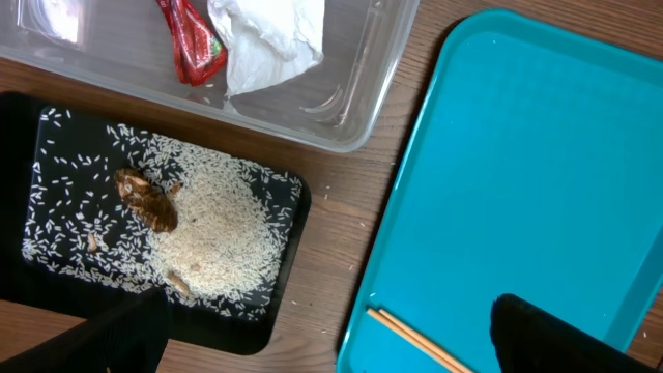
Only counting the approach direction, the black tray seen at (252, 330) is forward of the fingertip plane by 18 cm.
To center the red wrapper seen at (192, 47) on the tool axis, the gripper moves 11 cm left and 5 cm up.
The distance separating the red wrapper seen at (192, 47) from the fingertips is 26 cm.
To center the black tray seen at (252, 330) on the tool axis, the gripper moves 8 cm left and 22 cm down.
